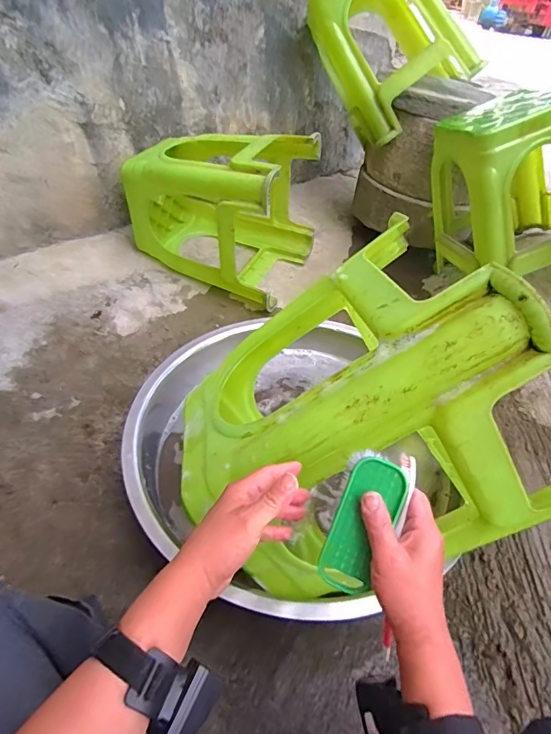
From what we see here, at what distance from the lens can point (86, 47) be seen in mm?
1127

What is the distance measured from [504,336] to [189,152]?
125.0cm

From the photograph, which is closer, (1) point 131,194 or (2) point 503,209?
(2) point 503,209

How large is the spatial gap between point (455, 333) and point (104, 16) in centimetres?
124.5

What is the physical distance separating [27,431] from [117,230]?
2.430ft

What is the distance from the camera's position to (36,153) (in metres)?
1.196

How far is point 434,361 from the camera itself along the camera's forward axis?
479 mm

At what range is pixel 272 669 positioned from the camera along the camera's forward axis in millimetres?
717

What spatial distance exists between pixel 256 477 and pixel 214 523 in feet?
0.197

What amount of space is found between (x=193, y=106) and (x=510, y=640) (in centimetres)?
156.2

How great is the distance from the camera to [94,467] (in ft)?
3.088

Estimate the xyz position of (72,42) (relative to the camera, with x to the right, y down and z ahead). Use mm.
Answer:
(-504, -811, 1102)

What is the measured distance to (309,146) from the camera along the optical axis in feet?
4.194

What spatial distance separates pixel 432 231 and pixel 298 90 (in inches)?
29.90

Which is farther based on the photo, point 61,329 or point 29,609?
point 61,329

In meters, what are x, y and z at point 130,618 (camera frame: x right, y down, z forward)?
(-0.107, 0.186, 0.355)

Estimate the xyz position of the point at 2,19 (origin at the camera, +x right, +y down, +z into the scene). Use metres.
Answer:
(-0.602, -0.769, 0.978)

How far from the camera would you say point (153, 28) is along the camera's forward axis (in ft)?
3.974

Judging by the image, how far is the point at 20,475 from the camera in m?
0.914

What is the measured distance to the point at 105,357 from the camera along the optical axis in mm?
1148

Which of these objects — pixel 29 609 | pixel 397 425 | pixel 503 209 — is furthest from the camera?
pixel 503 209

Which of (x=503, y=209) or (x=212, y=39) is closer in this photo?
(x=503, y=209)

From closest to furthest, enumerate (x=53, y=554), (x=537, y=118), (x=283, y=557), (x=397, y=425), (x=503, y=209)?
(x=397, y=425)
(x=283, y=557)
(x=53, y=554)
(x=537, y=118)
(x=503, y=209)
